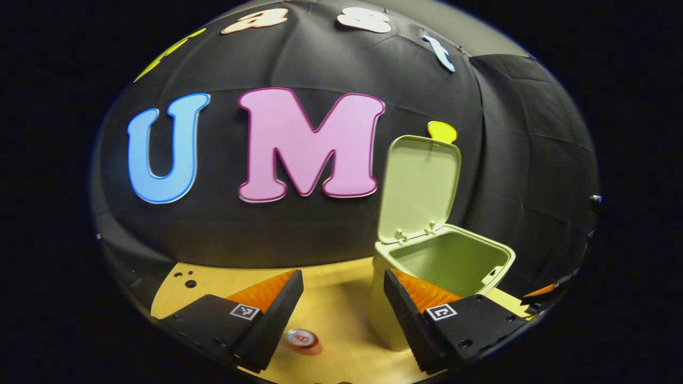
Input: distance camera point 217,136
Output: 30.5 centimeters
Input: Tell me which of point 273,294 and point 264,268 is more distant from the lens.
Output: point 264,268
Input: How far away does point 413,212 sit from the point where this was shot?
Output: 28.9 centimeters
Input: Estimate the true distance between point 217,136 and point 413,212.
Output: 47.0 centimeters
